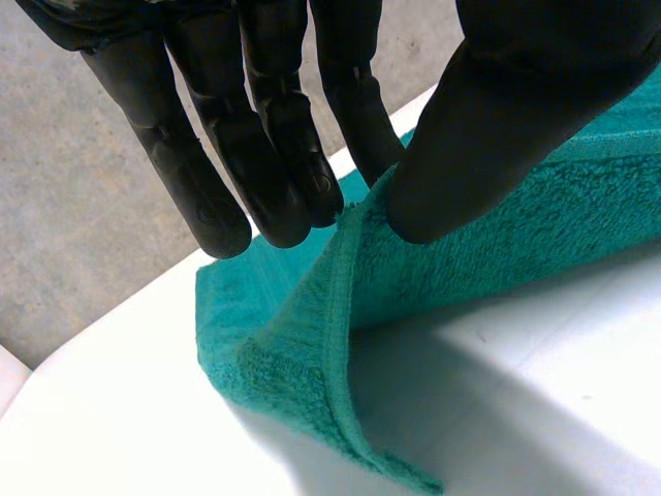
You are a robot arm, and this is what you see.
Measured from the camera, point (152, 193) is 59.4 cm away.
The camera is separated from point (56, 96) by 52.7 cm.
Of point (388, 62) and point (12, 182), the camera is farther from point (388, 62).
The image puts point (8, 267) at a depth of 55.2 cm.
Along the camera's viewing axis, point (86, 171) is 55.8 cm out.
